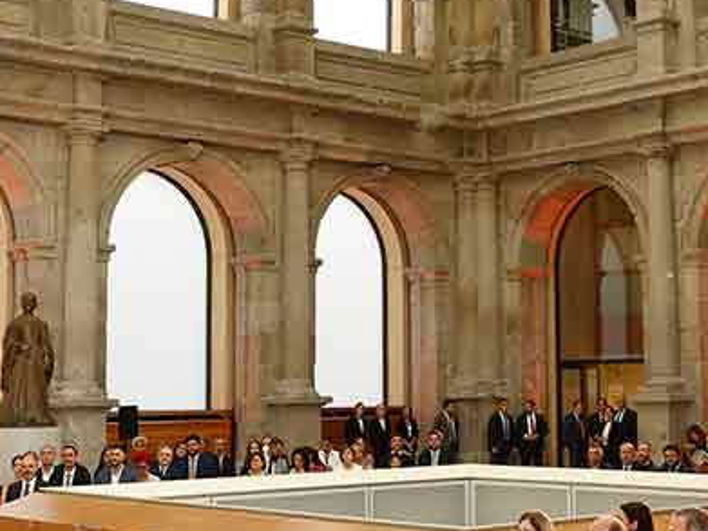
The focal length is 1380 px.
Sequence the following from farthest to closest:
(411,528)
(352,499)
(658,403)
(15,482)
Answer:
1. (658,403)
2. (15,482)
3. (352,499)
4. (411,528)

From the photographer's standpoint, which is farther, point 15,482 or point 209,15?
point 209,15

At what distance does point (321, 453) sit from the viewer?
17.2 metres

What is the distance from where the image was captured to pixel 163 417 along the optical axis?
19495mm

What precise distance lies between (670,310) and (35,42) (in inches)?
360

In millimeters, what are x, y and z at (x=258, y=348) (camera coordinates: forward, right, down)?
(19625, -1339, 1180)

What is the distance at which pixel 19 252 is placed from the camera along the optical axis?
1800 cm

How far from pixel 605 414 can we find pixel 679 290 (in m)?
2.01

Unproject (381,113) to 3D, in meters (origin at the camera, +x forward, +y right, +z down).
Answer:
(20.80, 0.42, -2.29)

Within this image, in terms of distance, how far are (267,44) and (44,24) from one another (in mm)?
3287

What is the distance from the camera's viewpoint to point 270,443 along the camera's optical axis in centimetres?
1673

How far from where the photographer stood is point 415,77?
21906 millimetres

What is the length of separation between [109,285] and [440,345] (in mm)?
5371

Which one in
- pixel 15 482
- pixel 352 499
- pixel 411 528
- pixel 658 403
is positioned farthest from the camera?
pixel 658 403

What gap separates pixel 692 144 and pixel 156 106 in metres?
7.39

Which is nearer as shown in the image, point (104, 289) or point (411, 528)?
point (411, 528)

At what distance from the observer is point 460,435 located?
70.4ft

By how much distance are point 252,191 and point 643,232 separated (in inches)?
221

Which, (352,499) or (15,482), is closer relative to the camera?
(352,499)

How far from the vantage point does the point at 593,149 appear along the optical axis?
66.2 feet

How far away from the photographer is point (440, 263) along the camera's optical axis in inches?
857

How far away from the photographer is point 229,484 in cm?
1111

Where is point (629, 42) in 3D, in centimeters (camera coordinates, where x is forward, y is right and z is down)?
(1995, 403, -326)
